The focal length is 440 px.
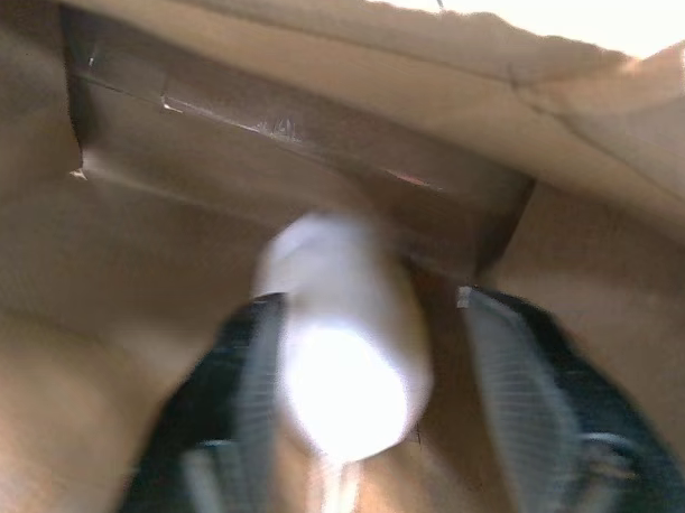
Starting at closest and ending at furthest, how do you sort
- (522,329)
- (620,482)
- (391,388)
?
(620,482), (522,329), (391,388)

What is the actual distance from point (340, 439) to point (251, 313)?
0.157 ft

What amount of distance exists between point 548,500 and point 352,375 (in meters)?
0.06

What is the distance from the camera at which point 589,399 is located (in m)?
0.07

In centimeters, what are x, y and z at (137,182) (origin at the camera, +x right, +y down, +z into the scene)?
(-10.1, -3.7, 21.6)

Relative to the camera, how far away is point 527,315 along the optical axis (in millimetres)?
82

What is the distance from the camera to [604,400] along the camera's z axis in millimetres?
65

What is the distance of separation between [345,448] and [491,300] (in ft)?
0.18

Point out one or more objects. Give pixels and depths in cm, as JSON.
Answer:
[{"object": "white egg toy", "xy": [339, 336], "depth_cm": 11.7}]

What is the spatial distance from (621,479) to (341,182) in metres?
0.17

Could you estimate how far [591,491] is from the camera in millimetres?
60

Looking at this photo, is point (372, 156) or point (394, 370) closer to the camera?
point (394, 370)

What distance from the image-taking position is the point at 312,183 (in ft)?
0.70

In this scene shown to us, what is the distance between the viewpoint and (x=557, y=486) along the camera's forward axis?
0.06m

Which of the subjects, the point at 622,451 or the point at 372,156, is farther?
the point at 372,156

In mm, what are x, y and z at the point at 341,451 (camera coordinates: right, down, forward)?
(0, 52, 118)

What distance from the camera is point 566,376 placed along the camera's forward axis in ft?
0.23

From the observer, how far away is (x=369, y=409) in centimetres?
11.6
